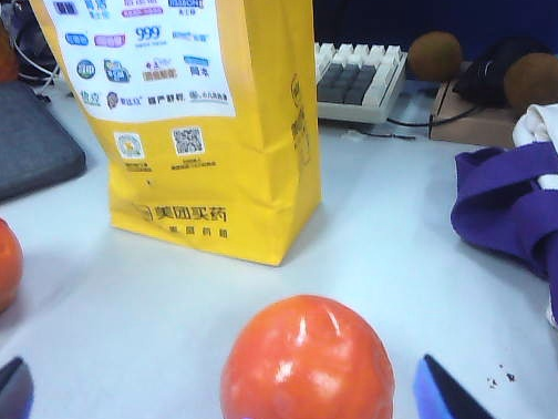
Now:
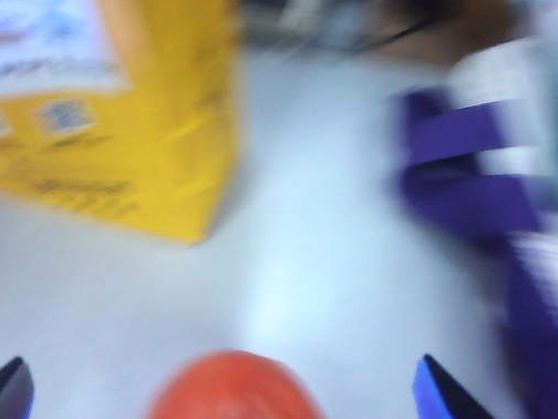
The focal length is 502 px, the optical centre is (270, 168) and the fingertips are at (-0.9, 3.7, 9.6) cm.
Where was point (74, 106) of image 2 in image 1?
[192, 134]
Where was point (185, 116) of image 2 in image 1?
[274, 137]
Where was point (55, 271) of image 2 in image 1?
[159, 284]
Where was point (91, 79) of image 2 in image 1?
[207, 108]
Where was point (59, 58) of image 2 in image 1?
[188, 91]
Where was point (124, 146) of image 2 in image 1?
[225, 170]
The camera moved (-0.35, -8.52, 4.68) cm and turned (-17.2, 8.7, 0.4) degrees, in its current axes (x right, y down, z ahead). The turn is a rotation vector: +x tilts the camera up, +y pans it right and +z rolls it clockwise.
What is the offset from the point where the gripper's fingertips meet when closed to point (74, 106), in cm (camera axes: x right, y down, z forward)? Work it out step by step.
Match in image 1: (192, 134)
Lens distortion: small
Without the rotation = (192, 134) rotated by (17.2, -8.7, -0.4) degrees = (101, -29)
Shift in y = -29 - 106 = -135 px
Pixels from centre = -29 - 168 = -197 px
Depth = (focal length · move down - pixels from centre · move ahead) / shift = (502 · (-8.52) - (-197) · 4.68) / (-135) = (-4277.04 - (-921.96)) / (-135) = -3355.08 / (-135) = 24.9 cm
Right of the camera = (x - centre x) · depth / focal length = (74 - 270) · 24.9 / 502 = -9.7 cm
Down from the camera = (y - centre y) · depth / focal length = (106 - 168) · 24.9 / 502 = -3.1 cm
Offset = (right, down, depth) - fingertips = (-9.7, -3.1, 24.9) - (-0.9, 3.7, 9.6) = (-8.8, -6.8, 15.3) cm
Between the fingers? no
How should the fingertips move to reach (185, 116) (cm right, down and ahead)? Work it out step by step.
Match in image 1: (274, 137)
Lens distortion: small
Without the rotation = (274, 137) rotated by (17.2, -8.7, -0.4) degrees = (194, -23)
Shift in y = -23 - 116 = -139 px
Pixels from centre = -23 - 168 = -191 px
Depth = (focal length · move down - pixels from centre · move ahead) / shift = (502 · (-8.52) - (-191) · 4.68) / (-139) = (-4277.04 - (-893.88)) / (-139) = -3383.16 / (-139) = 24.3 cm
Right of the camera = (x - centre x) · depth / focal length = (185 - 270) · 24.3 / 502 = -4.1 cm
Down from the camera = (y - centre y) · depth / focal length = (116 - 168) · 24.3 / 502 = -2.5 cm
Offset = (right, down, depth) - fingertips = (-4.1, -2.5, 24.3) - (-0.9, 3.7, 9.6) = (-3.2, -6.2, 14.7) cm
Between the fingers? no
